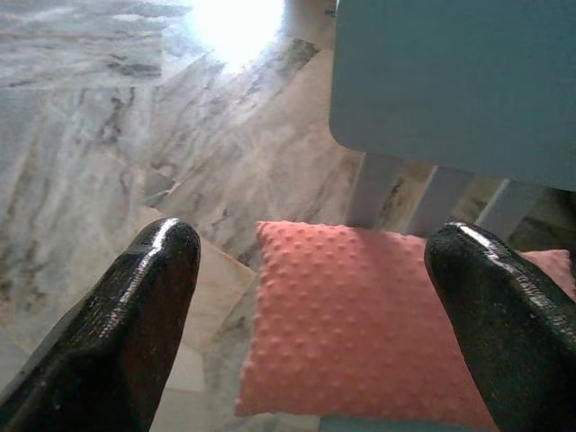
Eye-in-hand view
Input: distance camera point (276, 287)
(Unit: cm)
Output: Maybe 42.7 centimetres.
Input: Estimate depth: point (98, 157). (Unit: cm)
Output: 91.3 centimetres from the camera.
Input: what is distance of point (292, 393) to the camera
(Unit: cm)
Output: I'd say 38.1 centimetres.
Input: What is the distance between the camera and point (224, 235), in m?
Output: 0.840 metres, roughly.
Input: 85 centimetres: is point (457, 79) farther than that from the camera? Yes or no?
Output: No.
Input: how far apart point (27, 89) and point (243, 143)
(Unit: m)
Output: It's about 0.628 metres.
